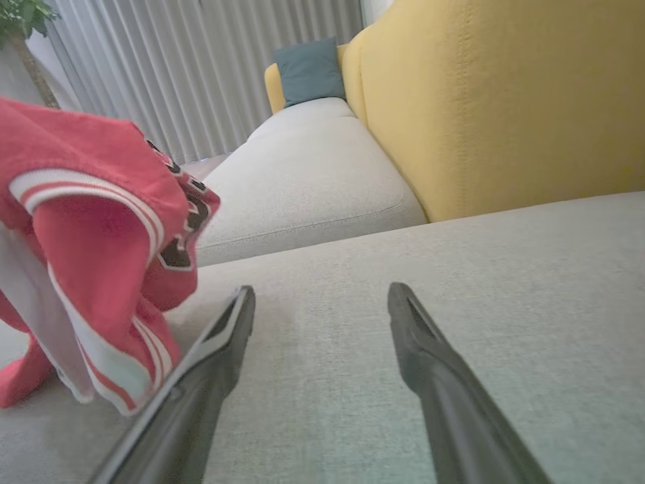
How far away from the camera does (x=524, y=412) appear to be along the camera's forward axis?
0.157 metres

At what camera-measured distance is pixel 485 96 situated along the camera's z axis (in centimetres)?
42.5

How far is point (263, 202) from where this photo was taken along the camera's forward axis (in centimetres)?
62.9

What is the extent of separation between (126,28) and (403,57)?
3.671 m

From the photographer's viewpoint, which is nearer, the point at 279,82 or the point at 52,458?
the point at 52,458

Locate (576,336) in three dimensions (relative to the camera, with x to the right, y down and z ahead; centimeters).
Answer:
(15.1, 5.6, 19.1)

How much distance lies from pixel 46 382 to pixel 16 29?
147.49 inches

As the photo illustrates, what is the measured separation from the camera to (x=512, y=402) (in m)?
0.162

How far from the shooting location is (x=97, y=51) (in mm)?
3257

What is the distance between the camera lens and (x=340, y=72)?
99.86 inches

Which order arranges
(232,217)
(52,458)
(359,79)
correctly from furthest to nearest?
(359,79) → (232,217) → (52,458)

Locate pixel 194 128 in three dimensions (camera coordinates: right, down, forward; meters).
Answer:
(-1.355, -1.193, 3.570)

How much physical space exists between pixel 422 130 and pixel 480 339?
1.444 ft

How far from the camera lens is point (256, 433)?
175 mm

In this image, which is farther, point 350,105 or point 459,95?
point 350,105

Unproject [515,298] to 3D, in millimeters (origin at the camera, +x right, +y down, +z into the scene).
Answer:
(135, 40, 230)

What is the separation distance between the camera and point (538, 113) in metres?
0.423

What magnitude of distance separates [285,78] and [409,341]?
2748 mm

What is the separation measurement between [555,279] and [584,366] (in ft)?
0.278

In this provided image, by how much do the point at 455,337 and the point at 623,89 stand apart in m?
0.427

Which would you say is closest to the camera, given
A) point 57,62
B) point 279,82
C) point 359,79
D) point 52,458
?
point 52,458

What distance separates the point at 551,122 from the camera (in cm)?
42.6

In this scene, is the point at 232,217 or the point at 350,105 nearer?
the point at 232,217
